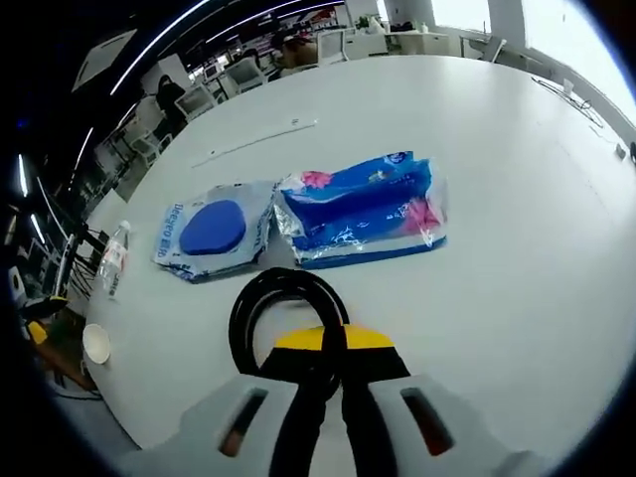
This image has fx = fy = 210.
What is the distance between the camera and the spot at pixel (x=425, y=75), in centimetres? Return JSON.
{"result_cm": 40.0}
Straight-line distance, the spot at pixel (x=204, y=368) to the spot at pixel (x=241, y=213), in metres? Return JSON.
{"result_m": 0.172}
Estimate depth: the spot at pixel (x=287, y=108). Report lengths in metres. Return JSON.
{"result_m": 0.413}
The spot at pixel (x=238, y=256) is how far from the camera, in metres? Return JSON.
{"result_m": 0.188}
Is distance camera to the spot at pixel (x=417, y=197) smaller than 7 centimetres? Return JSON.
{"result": false}
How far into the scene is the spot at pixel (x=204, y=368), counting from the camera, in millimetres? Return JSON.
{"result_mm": 140}
